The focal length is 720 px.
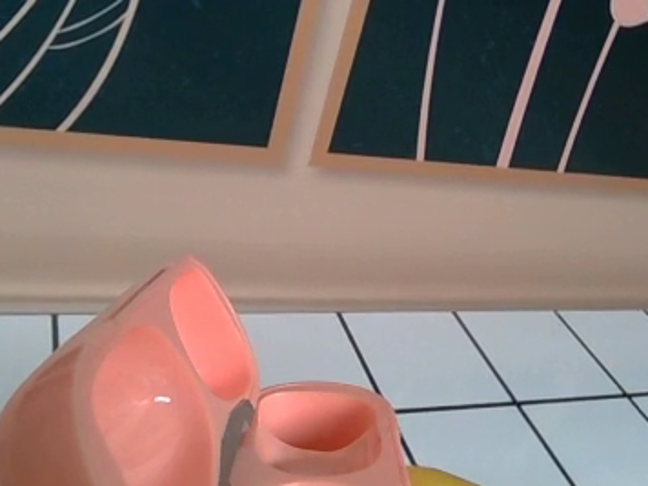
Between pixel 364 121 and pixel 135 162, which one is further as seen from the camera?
pixel 364 121

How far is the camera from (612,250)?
0.645 m

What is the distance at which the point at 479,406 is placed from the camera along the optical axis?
48.8 centimetres

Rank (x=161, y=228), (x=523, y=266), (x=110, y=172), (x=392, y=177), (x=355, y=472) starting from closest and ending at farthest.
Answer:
(x=355, y=472) < (x=110, y=172) < (x=161, y=228) < (x=392, y=177) < (x=523, y=266)

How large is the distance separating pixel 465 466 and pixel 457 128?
23.2 cm

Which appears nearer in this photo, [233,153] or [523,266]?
[233,153]

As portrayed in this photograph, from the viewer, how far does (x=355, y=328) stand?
0.526 meters

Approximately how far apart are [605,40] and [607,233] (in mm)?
184

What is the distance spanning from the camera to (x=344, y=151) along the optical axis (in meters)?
0.501

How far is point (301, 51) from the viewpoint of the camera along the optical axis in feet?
1.469

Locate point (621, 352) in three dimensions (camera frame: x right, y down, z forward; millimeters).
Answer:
(239, 88, 585)

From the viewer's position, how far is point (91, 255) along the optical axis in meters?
0.484

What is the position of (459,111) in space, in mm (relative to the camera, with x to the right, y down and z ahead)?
(95, -92, 511)

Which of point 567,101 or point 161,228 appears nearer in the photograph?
point 161,228

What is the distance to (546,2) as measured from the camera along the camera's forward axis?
0.482 m

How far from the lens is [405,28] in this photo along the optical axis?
0.461 metres

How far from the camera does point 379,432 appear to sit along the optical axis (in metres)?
0.091

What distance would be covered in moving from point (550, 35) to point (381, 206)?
0.166 m

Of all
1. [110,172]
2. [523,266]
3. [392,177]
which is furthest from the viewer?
[523,266]

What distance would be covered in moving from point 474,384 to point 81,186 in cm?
29.7

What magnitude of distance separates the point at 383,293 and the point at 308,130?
0.164m

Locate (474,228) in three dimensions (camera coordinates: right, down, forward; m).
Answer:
(0.119, -0.012, 0.579)

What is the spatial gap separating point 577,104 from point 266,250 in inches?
10.03
